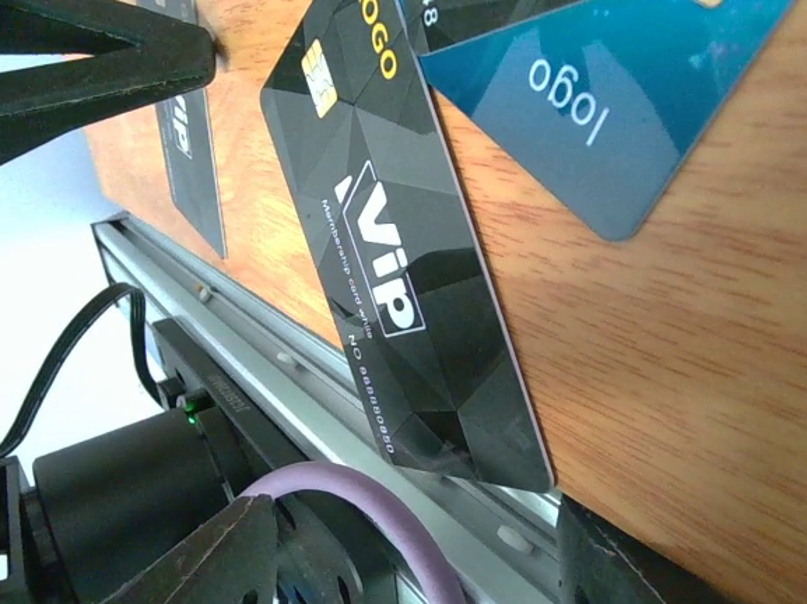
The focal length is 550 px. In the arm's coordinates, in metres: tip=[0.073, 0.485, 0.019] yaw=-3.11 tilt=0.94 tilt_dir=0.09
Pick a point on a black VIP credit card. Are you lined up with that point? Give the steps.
Black VIP credit card: pixel (351, 119)
Where the gripper would land if lowered vertically: (466, 498)
Error right in the image ≈ -0.031 m
Error up in the image ≈ 0.063 m
Image right, in the arm's axes = (cos(yaw), sin(yaw)) = (cos(-3.11), sin(-3.11)) = (-1.000, -0.032)
Image up, in the arm's axes = (-sin(yaw), cos(yaw)) = (0.032, -1.000)
Move = error right * image right + error up * image up = -0.031 * (-1.000, -0.032) + 0.063 * (0.032, -1.000) = (0.033, -0.062) m
Goal = tip + move = (0.073, 0.485) + (0.033, -0.062) = (0.106, 0.423) m
Length of the move = sqrt(0.033^2 + (-0.062)^2) = 0.070 m
Lined up (within 0.02 m)? 0.070 >= 0.02, so no
